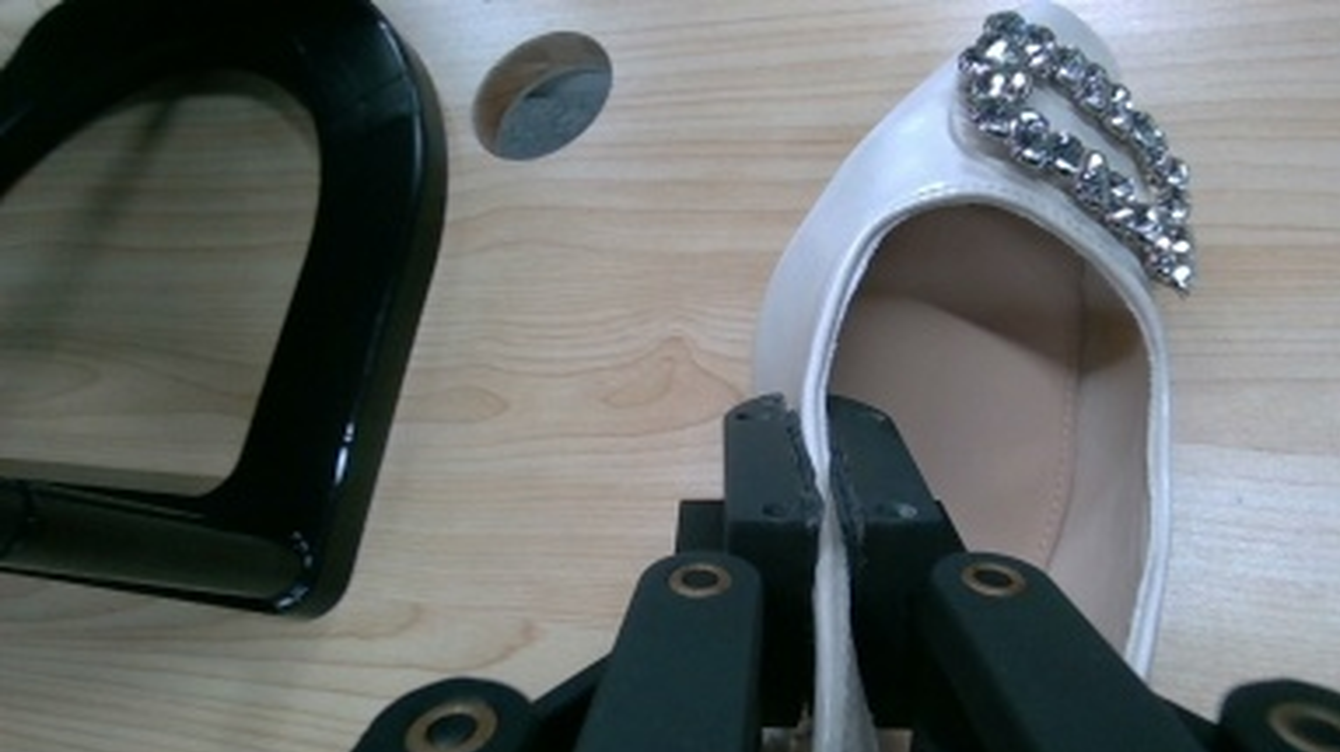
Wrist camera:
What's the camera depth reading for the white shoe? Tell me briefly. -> The camera sees the white shoe at a depth of 165 millimeters.
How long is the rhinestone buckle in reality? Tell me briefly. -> Lengthwise, the rhinestone buckle comes in at around 50 millimeters.
